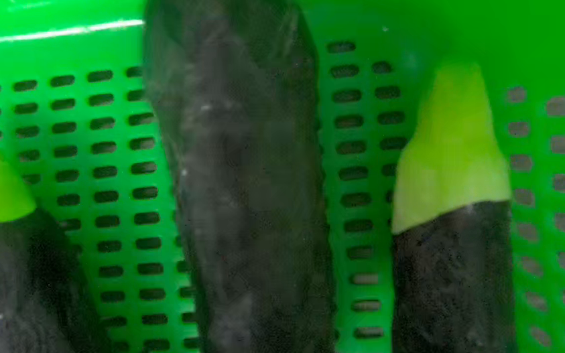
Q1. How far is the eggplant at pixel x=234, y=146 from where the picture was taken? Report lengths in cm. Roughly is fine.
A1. 8 cm

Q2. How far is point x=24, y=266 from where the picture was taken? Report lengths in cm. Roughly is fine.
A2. 11 cm

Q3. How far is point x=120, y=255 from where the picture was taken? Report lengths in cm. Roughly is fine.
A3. 13 cm

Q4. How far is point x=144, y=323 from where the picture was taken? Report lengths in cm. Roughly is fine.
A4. 13 cm

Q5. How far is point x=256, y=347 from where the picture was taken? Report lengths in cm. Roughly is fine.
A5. 9 cm

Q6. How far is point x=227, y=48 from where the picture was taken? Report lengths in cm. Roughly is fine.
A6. 8 cm

